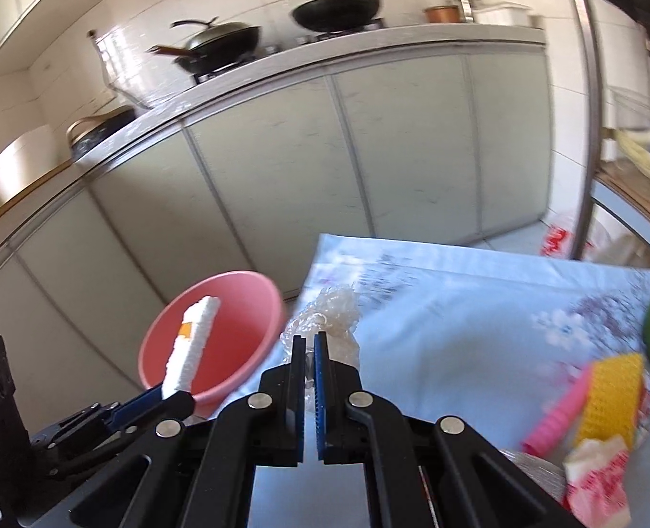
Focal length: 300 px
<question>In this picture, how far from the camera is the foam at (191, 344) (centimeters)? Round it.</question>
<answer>18 cm</answer>
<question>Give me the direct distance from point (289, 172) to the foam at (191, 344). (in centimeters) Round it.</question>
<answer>66 cm</answer>
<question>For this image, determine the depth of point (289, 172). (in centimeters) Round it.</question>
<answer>77 cm</answer>
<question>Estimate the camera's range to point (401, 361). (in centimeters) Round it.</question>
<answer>26 cm</answer>
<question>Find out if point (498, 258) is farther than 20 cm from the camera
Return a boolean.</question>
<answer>true</answer>
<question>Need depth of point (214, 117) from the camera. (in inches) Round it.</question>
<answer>25 in</answer>
